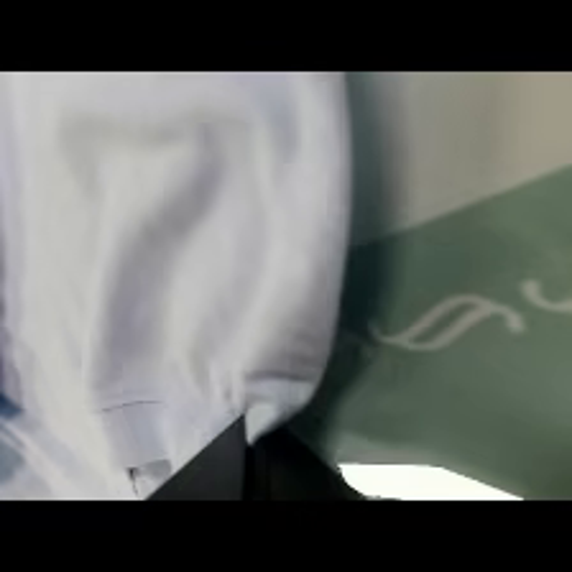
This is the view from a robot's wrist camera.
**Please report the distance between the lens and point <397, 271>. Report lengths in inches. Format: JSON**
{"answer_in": 4.7}

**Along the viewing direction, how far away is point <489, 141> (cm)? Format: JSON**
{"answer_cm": 9.6}

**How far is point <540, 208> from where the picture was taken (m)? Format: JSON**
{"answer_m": 0.095}

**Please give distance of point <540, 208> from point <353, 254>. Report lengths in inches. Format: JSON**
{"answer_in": 1.6}

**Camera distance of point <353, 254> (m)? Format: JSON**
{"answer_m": 0.126}

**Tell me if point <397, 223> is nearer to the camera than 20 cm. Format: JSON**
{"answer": true}

